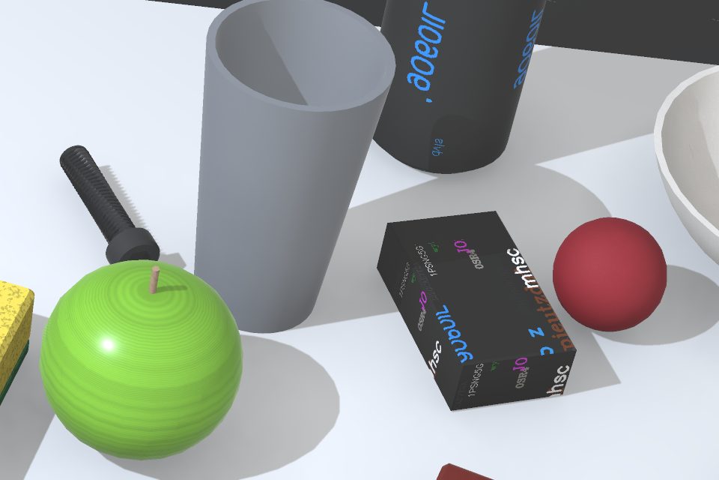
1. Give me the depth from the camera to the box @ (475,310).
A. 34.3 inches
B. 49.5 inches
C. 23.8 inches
A.
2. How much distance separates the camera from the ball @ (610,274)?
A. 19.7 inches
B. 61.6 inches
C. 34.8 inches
C.
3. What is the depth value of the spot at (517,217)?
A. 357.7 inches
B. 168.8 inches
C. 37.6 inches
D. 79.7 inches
C.
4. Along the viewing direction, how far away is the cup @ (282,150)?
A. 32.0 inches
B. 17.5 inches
A.
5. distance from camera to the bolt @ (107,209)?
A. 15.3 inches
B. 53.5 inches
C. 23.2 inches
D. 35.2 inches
D.
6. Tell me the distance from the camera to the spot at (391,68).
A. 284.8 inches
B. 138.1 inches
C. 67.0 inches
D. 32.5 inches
D.
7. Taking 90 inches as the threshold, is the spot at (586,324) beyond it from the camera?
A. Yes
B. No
B.
